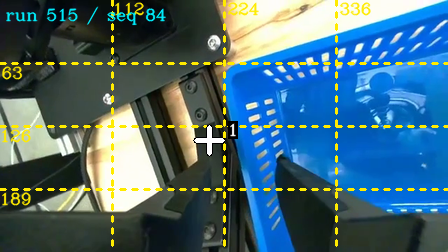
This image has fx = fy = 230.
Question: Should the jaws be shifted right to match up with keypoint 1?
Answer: no

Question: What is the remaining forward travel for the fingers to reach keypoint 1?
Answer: 4.4 cm

